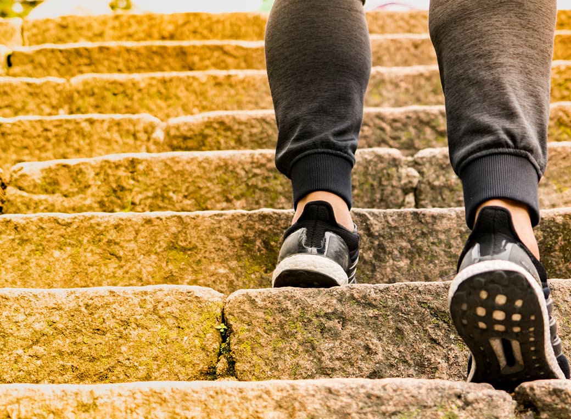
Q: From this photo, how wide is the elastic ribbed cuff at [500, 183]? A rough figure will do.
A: about 3 inches
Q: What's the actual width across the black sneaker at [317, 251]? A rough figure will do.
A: about 4 inches
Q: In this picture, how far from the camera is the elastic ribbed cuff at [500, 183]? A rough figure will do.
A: about 38 inches
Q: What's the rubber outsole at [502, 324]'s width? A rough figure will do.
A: about 4 inches
